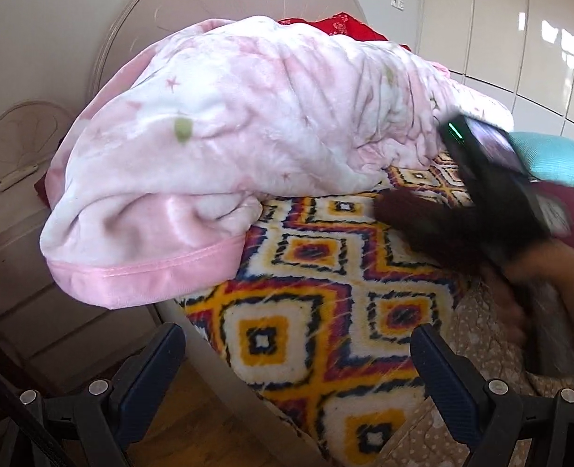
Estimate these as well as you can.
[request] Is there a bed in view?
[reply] yep
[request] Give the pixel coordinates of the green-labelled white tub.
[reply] The camera can't see the green-labelled white tub from here.
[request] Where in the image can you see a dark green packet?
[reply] This photo doesn't show any dark green packet.
